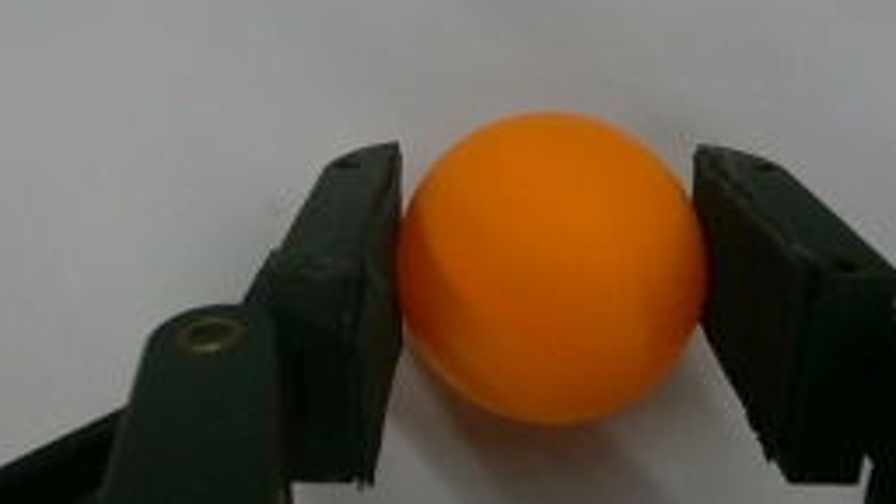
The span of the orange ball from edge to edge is 3.3 cm.
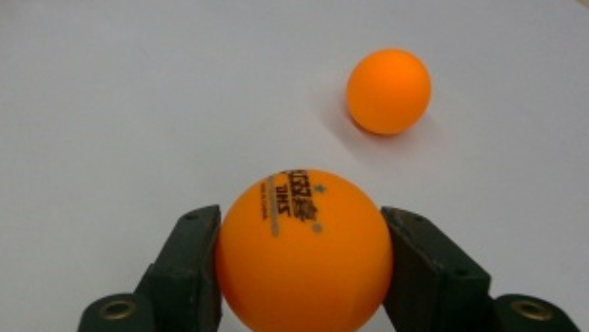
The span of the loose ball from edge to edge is 3.9 cm.
